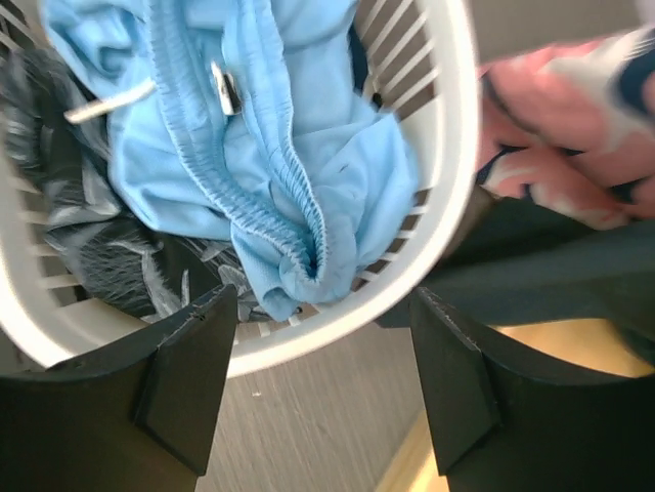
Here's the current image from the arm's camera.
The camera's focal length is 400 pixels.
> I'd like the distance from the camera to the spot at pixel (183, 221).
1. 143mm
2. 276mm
2
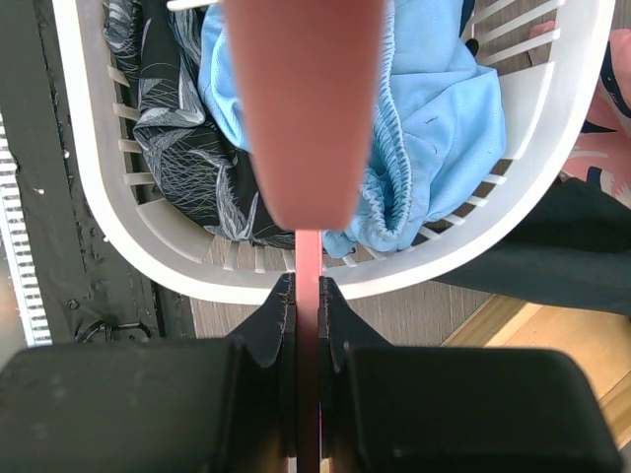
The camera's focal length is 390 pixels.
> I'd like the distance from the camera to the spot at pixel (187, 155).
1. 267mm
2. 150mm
1
